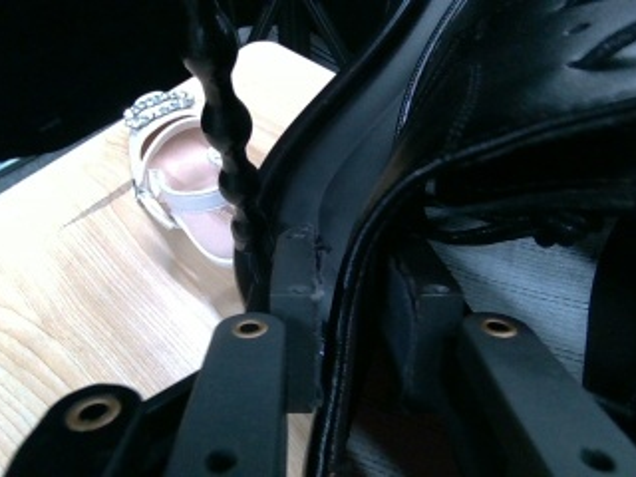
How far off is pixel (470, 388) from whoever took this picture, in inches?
about 2.7 inches

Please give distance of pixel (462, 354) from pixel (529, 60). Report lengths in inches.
about 2.0 inches

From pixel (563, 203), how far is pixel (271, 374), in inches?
about 2.1 inches

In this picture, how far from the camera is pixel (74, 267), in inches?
about 12.3 inches

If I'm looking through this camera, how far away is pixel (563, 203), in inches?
about 2.7 inches

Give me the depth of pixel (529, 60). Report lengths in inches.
about 3.0 inches

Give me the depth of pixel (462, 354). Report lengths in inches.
about 2.8 inches

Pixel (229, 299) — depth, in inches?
about 11.7 inches

